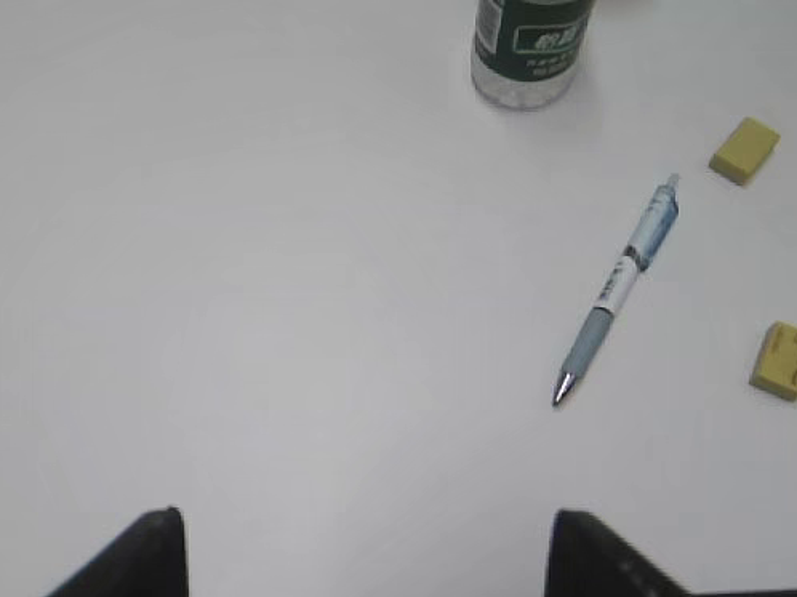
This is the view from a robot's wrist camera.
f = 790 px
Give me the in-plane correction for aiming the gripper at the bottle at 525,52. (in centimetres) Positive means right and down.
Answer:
[+8.9, -7.2]
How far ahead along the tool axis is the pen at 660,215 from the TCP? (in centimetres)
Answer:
31.1
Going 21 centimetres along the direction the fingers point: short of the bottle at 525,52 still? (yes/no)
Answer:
yes
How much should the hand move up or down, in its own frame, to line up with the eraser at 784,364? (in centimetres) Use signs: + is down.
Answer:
+6.5
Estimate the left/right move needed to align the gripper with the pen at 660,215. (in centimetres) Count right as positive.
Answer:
+15.9
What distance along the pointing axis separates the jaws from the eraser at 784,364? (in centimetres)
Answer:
24.9
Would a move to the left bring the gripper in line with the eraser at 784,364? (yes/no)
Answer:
no
